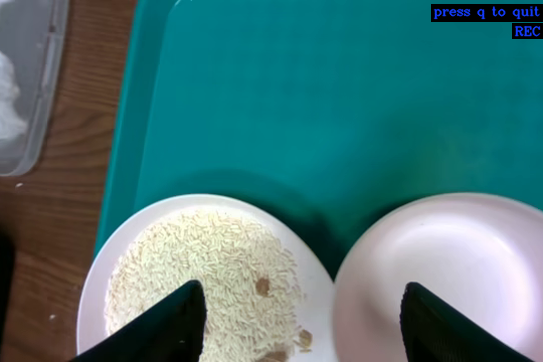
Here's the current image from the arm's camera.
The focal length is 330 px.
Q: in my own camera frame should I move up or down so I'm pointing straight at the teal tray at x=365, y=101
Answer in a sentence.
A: Go up.
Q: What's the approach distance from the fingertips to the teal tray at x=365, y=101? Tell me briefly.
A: The teal tray at x=365, y=101: 13.2 cm.
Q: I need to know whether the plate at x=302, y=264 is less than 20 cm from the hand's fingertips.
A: yes
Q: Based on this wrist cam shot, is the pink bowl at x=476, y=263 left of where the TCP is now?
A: no
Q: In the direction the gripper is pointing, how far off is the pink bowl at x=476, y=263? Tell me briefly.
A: Estimated 7.3 cm.
